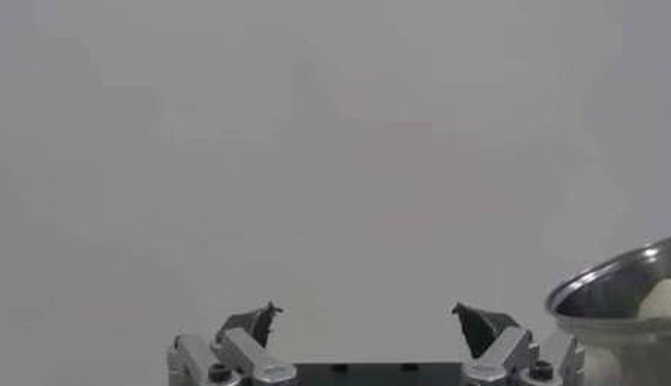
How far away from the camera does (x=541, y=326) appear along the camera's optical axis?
65.7 cm

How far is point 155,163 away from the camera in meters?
0.66

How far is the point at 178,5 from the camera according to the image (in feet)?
2.19

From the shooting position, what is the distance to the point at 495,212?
66.7 cm

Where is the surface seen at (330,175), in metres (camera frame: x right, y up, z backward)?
(-0.007, 0.024, -0.664)

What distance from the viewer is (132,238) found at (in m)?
0.66

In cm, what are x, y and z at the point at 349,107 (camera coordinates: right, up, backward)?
(1.9, 11.7, -66.9)

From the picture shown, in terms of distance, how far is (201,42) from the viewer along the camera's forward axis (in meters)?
0.67

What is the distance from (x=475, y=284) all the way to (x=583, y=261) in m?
0.16

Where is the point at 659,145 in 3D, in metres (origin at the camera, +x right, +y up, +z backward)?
(0.462, 0.067, -0.684)

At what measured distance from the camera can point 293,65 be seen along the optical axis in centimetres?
67.0

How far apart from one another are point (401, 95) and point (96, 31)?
16.69 inches

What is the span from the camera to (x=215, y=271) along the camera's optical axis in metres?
0.66

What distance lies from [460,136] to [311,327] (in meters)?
0.33

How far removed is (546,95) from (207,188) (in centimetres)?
48.7

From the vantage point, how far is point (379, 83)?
2.205 ft

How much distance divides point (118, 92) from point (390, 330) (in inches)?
19.29

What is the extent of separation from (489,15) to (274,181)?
380mm
